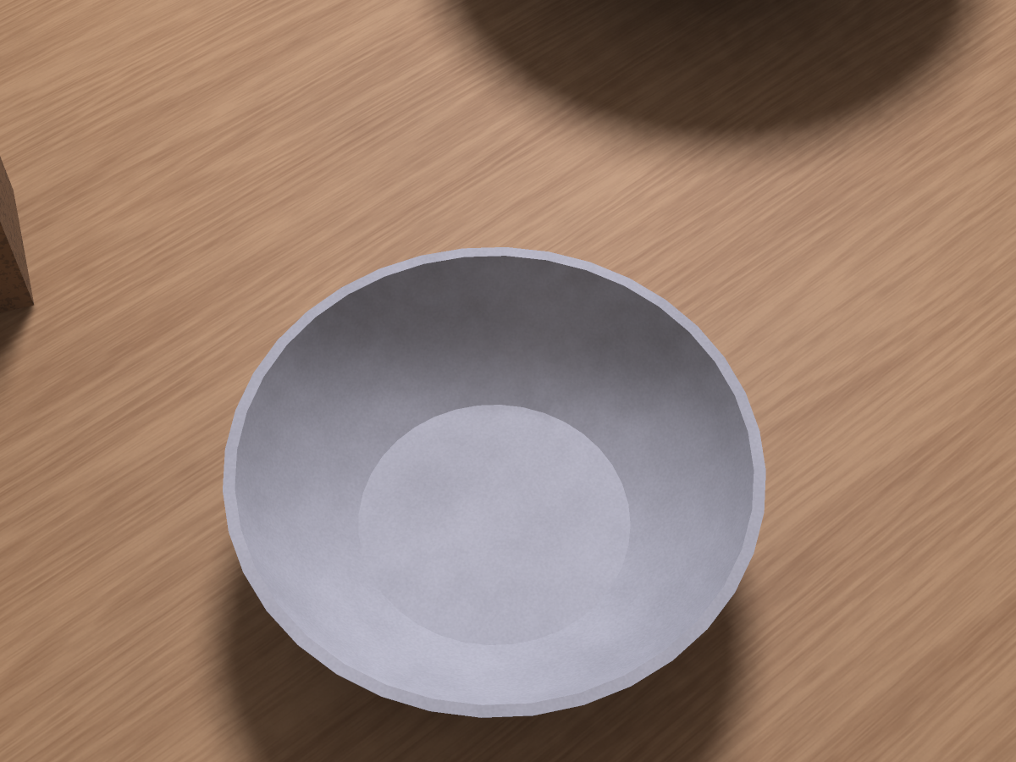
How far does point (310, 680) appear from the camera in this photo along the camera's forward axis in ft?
1.298

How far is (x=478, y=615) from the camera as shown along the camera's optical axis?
402 mm

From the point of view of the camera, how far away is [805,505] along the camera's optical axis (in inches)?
16.73

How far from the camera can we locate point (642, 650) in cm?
37.6

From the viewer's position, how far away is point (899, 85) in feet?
1.678

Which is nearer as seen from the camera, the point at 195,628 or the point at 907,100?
the point at 195,628

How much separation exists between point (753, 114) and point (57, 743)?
28.3 cm

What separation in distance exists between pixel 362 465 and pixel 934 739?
0.535 ft

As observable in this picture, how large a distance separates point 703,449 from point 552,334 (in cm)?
5.5

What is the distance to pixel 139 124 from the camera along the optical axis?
0.498m

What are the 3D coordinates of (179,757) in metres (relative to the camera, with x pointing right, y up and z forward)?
(-0.080, -0.092, 0.384)

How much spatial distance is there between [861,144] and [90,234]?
0.241 metres

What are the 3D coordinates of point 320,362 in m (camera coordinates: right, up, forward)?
(-0.050, 0.005, 0.419)

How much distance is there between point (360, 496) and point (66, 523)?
7.9 cm

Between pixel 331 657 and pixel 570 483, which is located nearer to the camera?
pixel 331 657

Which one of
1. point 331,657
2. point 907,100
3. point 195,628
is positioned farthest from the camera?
point 907,100

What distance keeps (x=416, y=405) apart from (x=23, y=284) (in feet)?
0.393

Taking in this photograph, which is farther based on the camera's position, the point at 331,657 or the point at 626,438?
the point at 626,438

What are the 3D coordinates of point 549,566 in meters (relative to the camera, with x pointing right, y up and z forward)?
(0.011, -0.048, 0.410)

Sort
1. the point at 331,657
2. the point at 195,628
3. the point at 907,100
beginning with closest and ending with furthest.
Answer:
the point at 331,657
the point at 195,628
the point at 907,100

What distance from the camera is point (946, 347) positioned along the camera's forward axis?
0.454 m

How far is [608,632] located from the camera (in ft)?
1.289

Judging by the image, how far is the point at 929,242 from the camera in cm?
47.6
